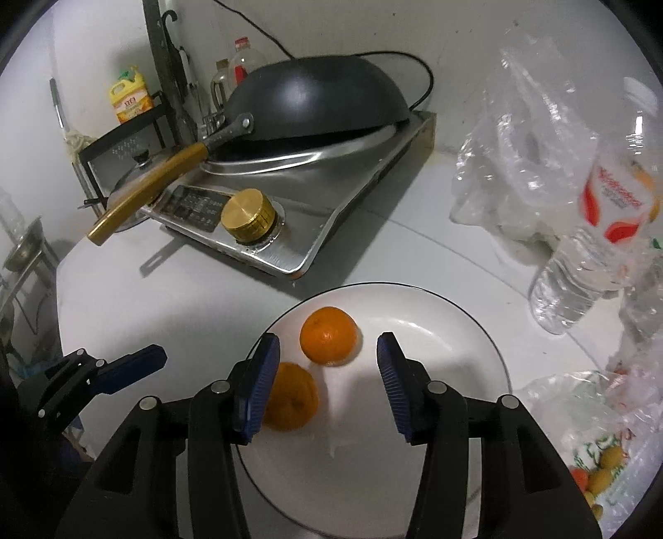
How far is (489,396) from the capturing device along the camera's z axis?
0.125 meters

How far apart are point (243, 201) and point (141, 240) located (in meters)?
0.306

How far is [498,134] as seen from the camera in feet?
0.579

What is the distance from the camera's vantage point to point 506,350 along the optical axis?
16.5 cm

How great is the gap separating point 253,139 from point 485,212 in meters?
0.289

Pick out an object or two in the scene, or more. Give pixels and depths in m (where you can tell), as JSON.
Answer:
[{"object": "upturned wok", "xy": [315, 103], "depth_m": 0.250}, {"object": "white plate", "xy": [477, 328], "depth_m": 0.152}, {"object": "crumpled plastic bag", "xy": [597, 452]}, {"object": "water bottle", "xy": [580, 265]}, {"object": "stove", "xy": [290, 224], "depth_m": 0.186}]

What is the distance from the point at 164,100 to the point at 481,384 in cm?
106.7

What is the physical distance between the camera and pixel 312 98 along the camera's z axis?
24.8 cm

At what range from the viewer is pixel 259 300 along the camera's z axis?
0.768 feet

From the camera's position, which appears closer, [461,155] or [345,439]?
[345,439]

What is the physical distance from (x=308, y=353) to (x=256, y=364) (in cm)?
7.1

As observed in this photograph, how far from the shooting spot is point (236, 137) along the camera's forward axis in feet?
0.889

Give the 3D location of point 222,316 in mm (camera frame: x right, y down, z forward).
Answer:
(-100, 43, 226)

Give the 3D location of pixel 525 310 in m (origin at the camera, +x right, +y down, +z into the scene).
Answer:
(0.185, 0.037, 0.185)

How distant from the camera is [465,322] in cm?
15.8

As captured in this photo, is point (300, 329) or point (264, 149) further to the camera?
point (264, 149)

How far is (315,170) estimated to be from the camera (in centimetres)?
22.8

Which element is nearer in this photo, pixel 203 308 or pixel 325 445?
pixel 325 445
